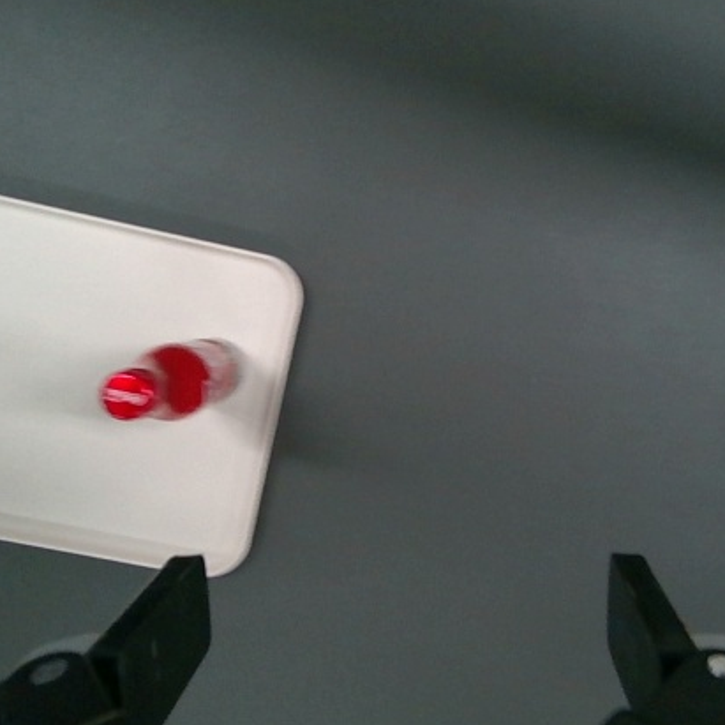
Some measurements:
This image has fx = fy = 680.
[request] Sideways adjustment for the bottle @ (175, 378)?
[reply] Left by 15.6 centimeters
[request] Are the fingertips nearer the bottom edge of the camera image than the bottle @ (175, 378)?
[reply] Yes
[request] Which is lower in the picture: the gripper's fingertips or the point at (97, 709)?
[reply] The point at (97, 709)
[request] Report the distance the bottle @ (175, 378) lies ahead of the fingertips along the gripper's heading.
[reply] 26.1 centimeters
